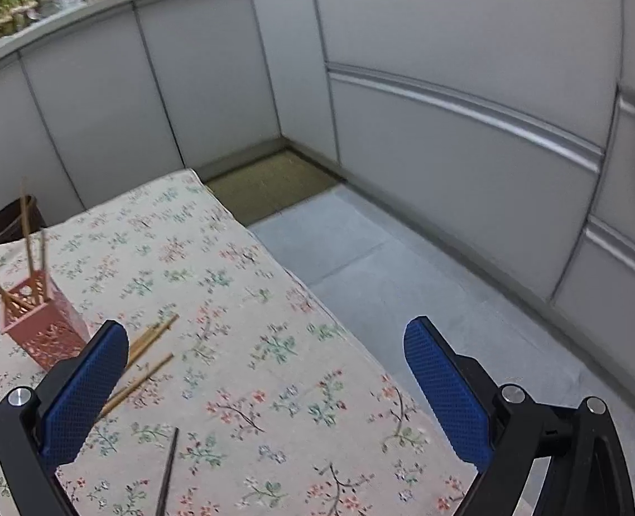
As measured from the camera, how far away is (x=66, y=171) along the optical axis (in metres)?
0.90

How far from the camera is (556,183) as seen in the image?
46.2 centimetres

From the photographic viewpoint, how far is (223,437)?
0.26 m

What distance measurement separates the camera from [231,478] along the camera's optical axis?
9.21 inches

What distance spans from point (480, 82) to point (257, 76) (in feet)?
2.87

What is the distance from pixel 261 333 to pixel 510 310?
23.83 inches

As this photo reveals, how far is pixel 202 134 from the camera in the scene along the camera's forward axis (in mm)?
1127

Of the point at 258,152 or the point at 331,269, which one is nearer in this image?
the point at 331,269

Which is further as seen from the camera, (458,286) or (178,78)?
(178,78)

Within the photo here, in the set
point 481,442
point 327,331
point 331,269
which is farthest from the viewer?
point 331,269

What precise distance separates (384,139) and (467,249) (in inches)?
13.14

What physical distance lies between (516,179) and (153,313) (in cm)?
61.7

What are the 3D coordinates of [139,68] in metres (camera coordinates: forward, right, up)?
(0.867, -0.555, 0.605)

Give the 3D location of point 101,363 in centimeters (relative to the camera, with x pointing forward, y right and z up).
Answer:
(8.0, -6.0, -3.2)

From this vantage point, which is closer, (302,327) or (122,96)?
(302,327)

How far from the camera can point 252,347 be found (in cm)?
33.4

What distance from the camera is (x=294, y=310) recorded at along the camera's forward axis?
0.36 meters

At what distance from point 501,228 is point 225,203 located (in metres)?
0.87

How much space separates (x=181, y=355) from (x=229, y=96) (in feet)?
3.41

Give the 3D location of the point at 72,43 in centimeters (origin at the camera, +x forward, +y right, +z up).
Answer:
(69.2, -72.5, 64.9)

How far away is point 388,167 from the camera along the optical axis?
0.85m

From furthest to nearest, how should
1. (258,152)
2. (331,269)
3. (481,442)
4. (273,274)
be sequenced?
1. (258,152)
2. (331,269)
3. (273,274)
4. (481,442)

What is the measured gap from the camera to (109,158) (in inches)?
38.15
